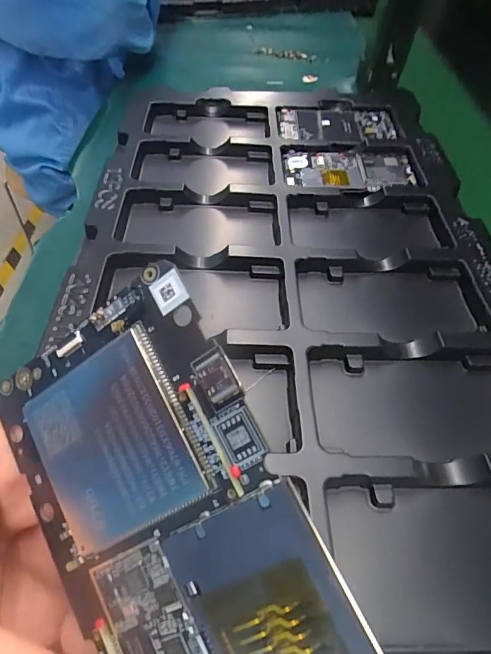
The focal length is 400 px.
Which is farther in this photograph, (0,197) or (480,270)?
(0,197)

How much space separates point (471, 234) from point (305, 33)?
1.973ft

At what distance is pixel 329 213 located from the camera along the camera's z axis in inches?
14.67

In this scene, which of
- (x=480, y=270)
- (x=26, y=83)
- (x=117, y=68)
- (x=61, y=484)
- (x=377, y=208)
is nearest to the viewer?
(x=61, y=484)

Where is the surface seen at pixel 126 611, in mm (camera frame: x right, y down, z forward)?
(-28, 66, 94)

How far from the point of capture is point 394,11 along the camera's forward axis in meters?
0.45

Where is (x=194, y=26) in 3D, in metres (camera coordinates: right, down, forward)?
(-0.089, -0.529, 0.712)

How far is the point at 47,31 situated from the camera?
0.52 metres

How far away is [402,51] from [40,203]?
0.67m

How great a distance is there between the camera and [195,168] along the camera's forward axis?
422mm

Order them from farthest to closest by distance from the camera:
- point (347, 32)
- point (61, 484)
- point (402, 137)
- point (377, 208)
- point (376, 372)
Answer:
point (347, 32)
point (402, 137)
point (377, 208)
point (376, 372)
point (61, 484)

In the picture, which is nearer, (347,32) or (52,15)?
(52,15)

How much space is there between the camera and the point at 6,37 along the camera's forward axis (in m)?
0.55

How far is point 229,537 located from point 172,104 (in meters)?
0.49

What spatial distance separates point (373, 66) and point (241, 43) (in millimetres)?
261

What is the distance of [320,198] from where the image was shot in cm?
37.2

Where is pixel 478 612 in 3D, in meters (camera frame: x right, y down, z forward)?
(0.111, 0.136, 0.192)

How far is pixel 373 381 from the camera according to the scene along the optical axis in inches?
10.96

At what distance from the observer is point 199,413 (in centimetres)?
8.8

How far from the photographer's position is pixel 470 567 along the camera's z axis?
0.20 metres

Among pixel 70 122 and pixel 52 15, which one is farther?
pixel 70 122

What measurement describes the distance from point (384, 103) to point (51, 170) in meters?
0.54

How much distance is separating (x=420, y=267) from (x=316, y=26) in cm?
67.2
